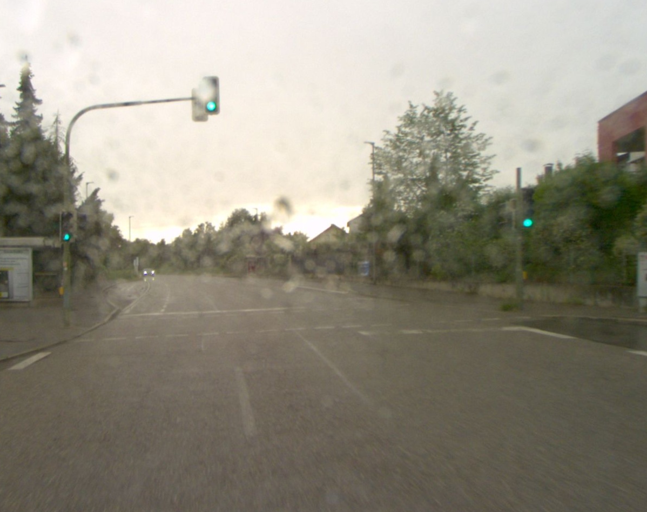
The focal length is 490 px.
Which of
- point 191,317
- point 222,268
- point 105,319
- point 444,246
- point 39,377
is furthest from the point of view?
point 222,268

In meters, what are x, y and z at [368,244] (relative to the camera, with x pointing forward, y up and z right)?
(38.34, 0.83, 2.78)

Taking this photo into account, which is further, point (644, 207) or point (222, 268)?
point (222, 268)

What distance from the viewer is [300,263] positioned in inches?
1947

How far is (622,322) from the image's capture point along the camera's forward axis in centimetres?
1243

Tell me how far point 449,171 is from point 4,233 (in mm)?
22033

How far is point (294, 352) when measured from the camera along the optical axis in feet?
29.5

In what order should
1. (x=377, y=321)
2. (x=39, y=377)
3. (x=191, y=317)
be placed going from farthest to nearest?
(x=191, y=317) → (x=377, y=321) → (x=39, y=377)

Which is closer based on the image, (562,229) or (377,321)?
(377,321)

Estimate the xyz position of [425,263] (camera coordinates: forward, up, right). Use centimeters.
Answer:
(2621, -42, 462)

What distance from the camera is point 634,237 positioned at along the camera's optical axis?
15457 mm

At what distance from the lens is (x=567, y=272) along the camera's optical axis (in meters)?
17.2

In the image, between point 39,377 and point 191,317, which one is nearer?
point 39,377

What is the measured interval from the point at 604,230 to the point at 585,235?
742mm

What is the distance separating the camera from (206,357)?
8.75 m

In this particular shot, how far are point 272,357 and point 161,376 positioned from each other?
2.05 meters

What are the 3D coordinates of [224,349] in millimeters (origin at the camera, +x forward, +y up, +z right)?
(9213, -1804, -1969)

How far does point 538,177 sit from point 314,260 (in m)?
27.0

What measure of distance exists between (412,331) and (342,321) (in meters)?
2.17

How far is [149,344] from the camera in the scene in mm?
10183

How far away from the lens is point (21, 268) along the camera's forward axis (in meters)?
16.4

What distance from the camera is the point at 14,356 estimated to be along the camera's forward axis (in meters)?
8.48

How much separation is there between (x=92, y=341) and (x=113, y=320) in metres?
4.52
